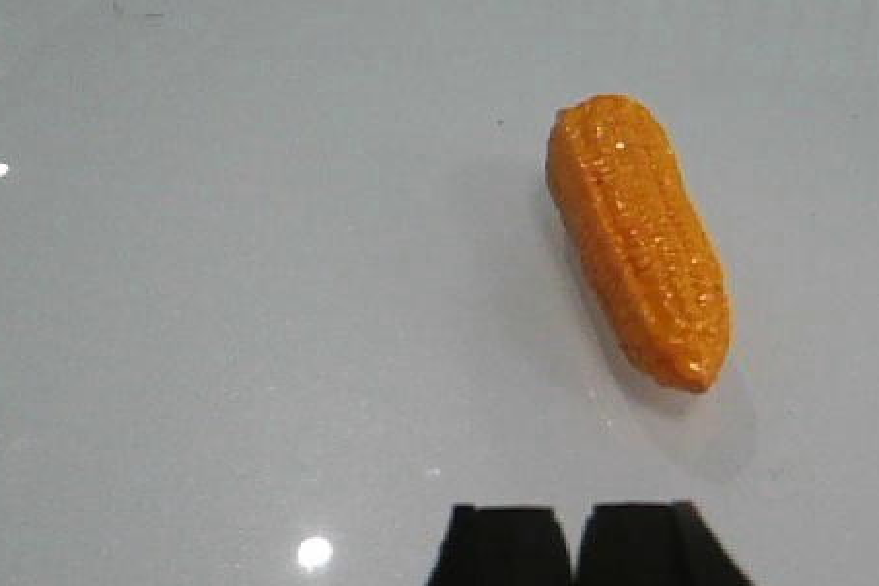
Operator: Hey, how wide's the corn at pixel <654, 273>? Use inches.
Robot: Just about 1.6in.
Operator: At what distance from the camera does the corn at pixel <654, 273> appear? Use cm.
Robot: I'd say 29.5cm.
